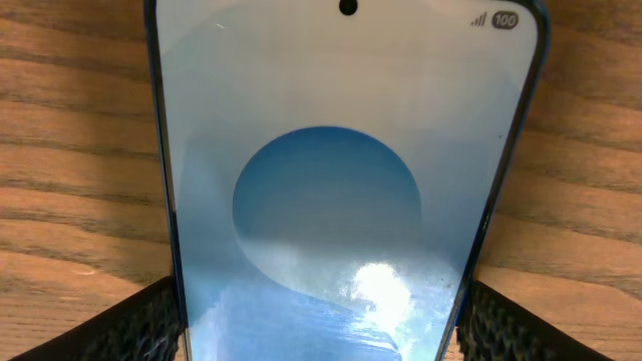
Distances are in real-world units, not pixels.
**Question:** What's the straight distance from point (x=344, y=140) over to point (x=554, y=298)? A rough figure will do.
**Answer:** About 3in.

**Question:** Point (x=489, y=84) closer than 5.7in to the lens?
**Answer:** Yes.

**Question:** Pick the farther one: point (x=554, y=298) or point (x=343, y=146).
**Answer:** Point (x=554, y=298).

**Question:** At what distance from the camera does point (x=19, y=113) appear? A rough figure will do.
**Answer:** About 3in.

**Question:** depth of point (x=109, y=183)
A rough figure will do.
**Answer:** About 3in.

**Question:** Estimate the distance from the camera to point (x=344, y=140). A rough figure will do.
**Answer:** About 3in.

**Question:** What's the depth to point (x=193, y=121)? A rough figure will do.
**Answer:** About 3in.

